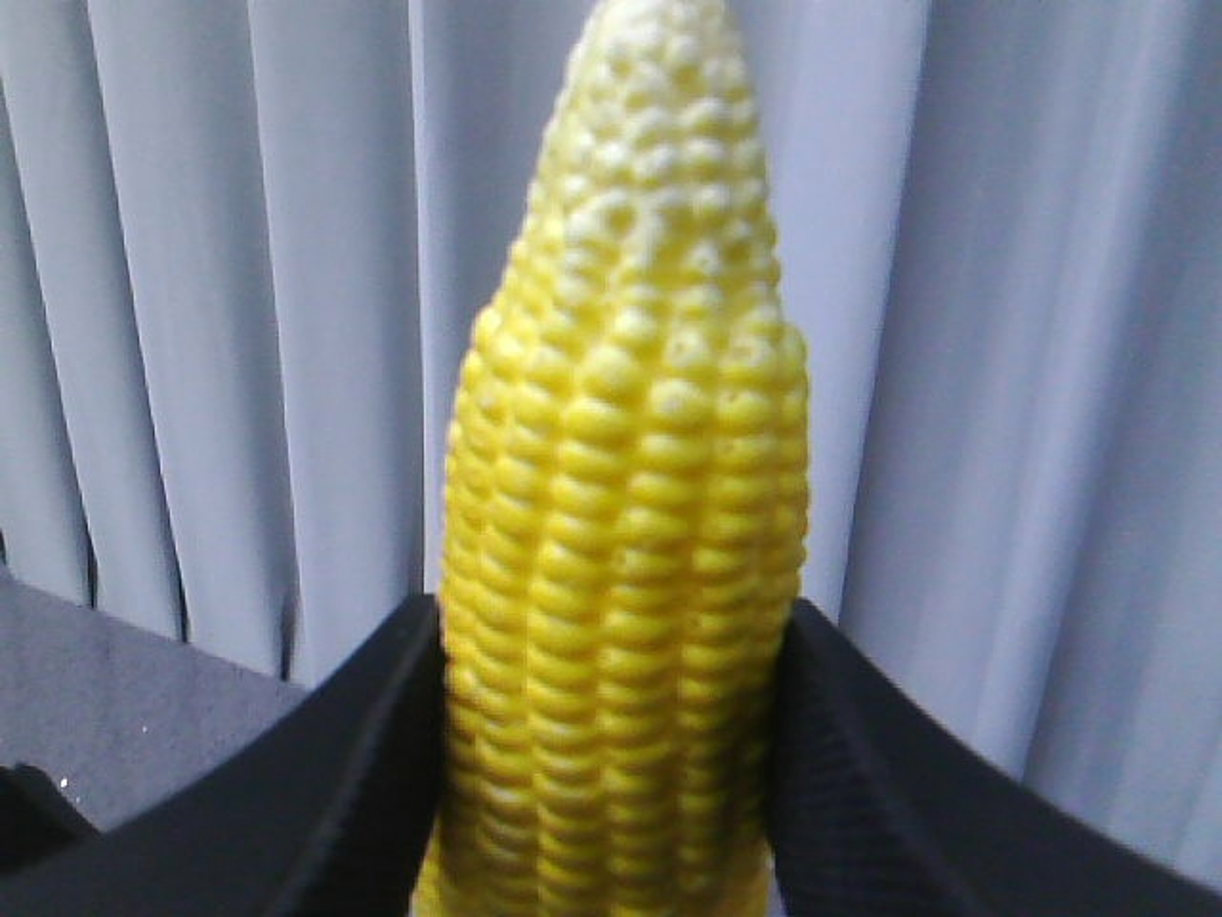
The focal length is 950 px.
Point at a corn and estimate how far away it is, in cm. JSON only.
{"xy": [625, 463], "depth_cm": 9.0}
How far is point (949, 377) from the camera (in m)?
0.548
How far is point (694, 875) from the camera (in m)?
0.100
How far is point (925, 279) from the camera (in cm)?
52.7
